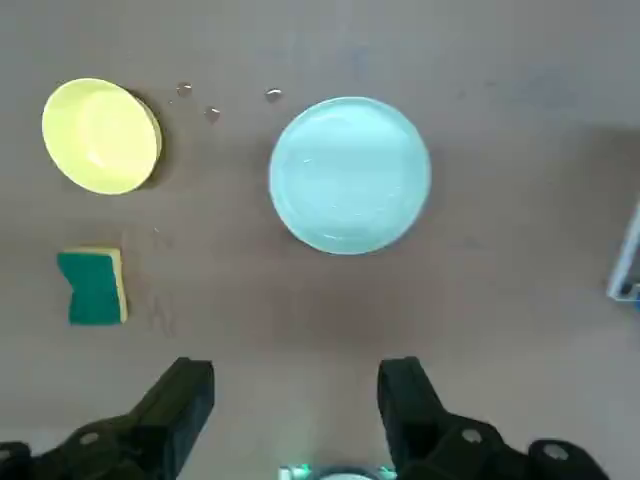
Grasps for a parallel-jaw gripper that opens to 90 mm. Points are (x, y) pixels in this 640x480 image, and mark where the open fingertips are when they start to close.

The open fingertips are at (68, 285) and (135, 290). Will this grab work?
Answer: Yes

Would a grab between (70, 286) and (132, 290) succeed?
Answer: Yes

